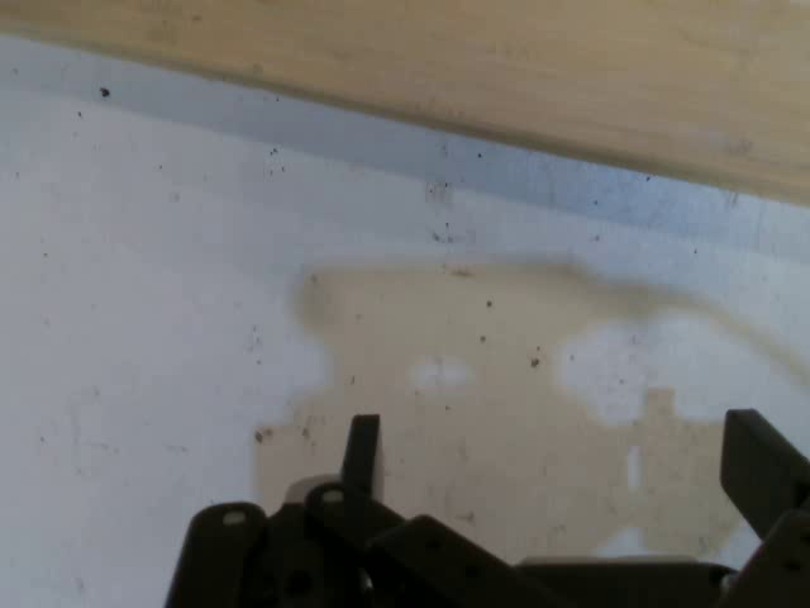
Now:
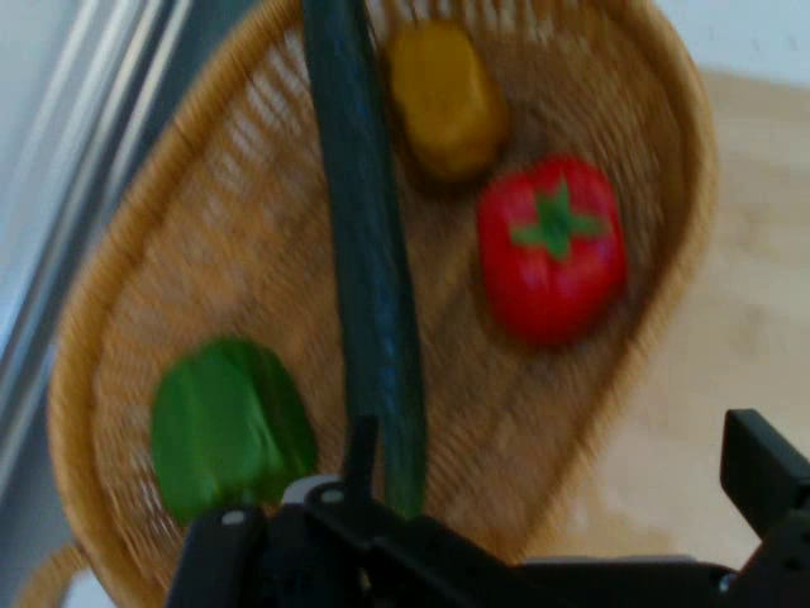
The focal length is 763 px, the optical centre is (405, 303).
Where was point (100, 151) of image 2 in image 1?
out of view
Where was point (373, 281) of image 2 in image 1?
out of view
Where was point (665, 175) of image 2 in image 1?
out of view
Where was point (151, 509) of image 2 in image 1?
out of view
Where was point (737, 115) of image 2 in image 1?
out of view
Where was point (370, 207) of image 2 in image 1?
out of view
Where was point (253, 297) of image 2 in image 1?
out of view
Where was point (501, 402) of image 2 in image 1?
out of view
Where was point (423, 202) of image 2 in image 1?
out of view
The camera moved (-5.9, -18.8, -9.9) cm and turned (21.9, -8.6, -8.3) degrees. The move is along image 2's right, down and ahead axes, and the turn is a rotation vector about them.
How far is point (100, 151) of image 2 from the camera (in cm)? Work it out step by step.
In image 1: out of view, so can't triangulate
Depth: about 54.8 cm
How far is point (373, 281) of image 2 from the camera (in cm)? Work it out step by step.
In image 1: out of view, so can't triangulate
Depth: about 36.9 cm
